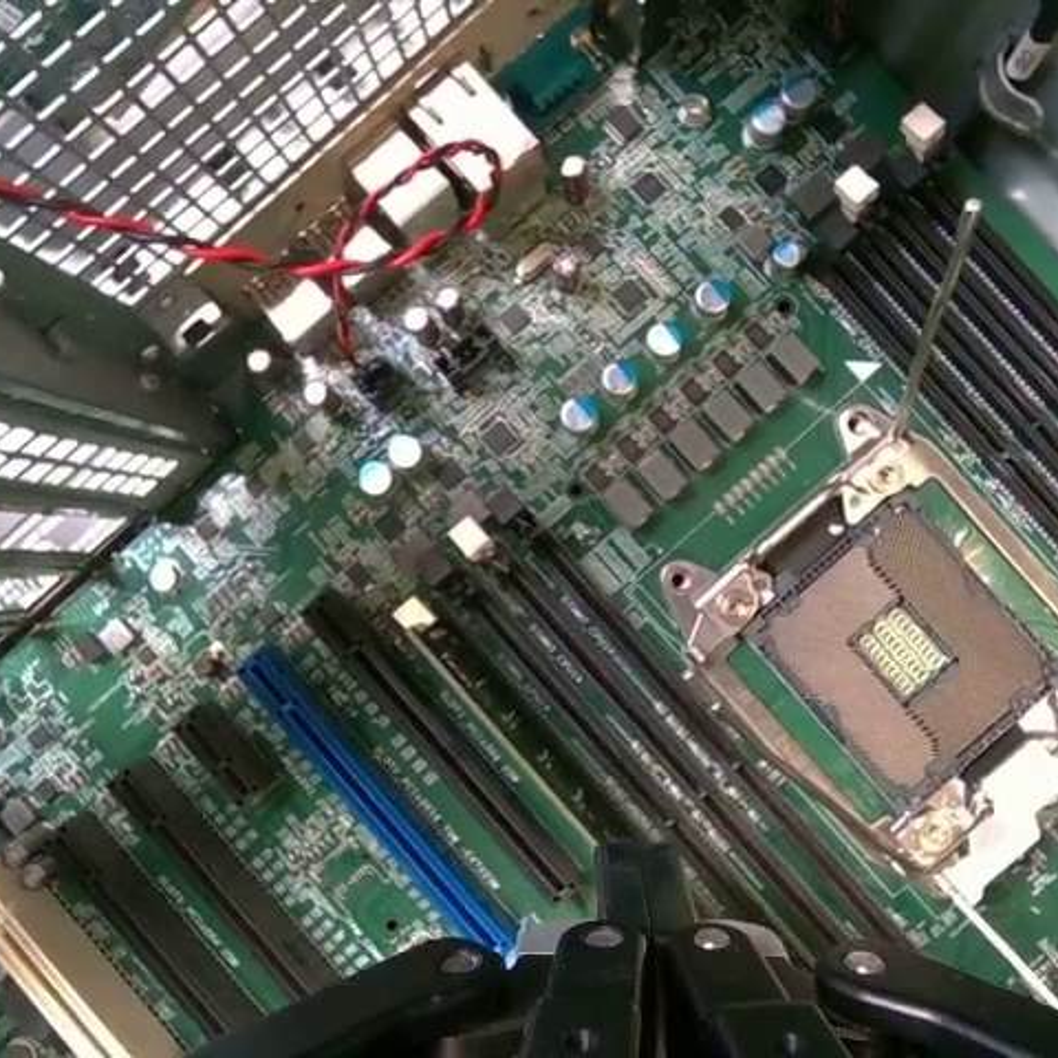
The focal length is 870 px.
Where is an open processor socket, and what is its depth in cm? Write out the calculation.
Location: (902, 651)
Endpoints: (783, 769), (1029, 548)
Size in pixels = sqrt((1029 - 783)**2 + (769 - 548)**2) = 331 px
Actual size ~ 7.8 cm
Distance = focal length * actual size / size in pixels = 870 * 7.8 / 331 = 20.5 cm
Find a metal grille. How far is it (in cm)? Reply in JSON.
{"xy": [261, 65], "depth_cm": 14.5}
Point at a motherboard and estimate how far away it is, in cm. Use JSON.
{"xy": [748, 441], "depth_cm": 20.8}
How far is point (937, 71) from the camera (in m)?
0.197
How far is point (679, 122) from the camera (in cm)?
21.0
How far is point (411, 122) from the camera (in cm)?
18.4
